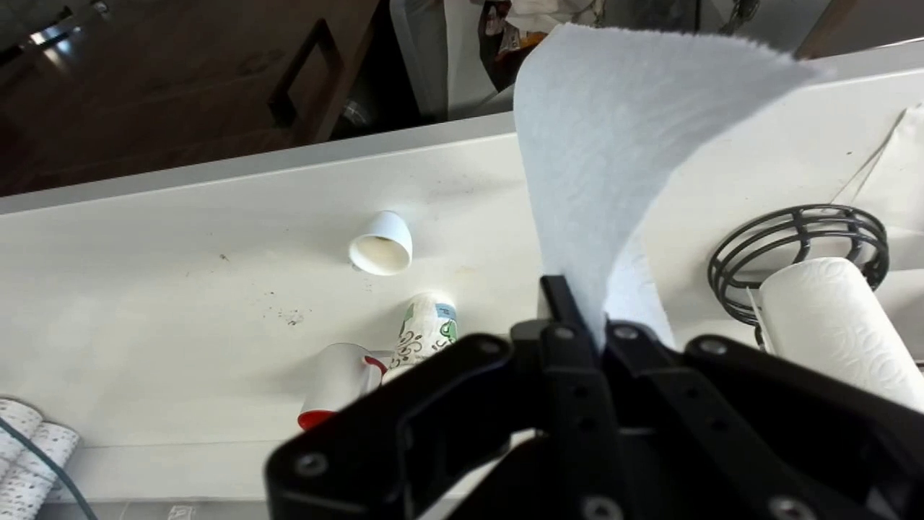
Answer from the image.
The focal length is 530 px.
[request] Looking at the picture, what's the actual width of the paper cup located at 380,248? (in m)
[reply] 0.066 m
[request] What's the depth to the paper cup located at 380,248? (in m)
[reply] 0.542 m
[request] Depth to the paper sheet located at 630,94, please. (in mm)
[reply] 148 mm
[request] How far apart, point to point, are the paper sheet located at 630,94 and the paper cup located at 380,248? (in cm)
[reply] 41.8 cm
